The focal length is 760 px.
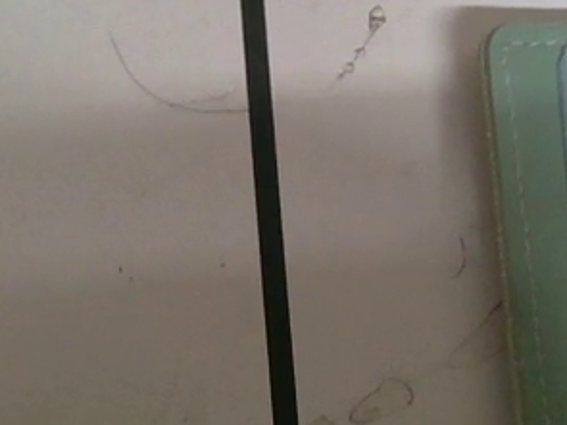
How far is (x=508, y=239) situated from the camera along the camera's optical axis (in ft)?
0.40

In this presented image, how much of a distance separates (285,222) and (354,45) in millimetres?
31

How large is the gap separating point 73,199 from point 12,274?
14 millimetres

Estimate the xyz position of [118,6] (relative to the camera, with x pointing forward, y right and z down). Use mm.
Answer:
(120, -26, -33)

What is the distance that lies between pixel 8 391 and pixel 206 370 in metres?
0.03

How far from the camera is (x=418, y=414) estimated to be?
0.12m

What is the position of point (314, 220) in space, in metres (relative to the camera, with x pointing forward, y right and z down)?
(0.121, 0.005, 0.001)

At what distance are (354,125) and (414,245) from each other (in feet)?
0.07

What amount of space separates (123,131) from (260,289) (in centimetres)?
3.3

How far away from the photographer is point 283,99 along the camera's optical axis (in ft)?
0.40

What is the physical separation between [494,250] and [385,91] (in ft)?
0.10

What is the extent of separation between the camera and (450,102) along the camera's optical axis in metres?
0.12

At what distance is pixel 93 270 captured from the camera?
118 millimetres

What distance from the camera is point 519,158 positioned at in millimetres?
125

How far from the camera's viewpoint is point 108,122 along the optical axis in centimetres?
11.9

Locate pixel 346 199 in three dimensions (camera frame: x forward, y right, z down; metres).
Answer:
(0.122, 0.010, -0.002)

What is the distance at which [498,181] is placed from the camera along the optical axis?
0.12m

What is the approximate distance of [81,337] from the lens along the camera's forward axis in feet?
0.38
